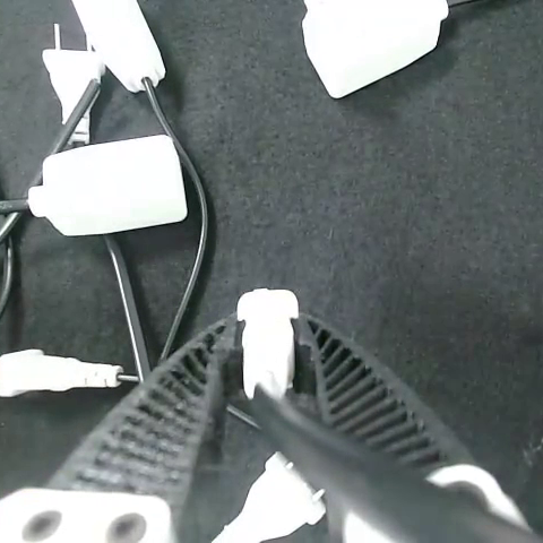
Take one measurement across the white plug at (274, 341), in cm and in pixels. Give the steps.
Real size ≈ 1.2 cm
Opposite edges: (243, 345), (293, 339)
Size in the image = √((293 - 243)² + (345 - 339)²) = 50 px
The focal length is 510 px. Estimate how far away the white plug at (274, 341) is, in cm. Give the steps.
Distance from the camera = focal length · real size / size in the image = 510 · 1.2 / 50 = 12.2 cm
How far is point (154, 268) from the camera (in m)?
0.202
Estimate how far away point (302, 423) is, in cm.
9.3
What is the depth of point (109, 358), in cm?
19.5
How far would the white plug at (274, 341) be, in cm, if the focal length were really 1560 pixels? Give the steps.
Distance from the camera = focal length · real size / size in the image = 1560 · 1.2 / 50 = 37.4 cm
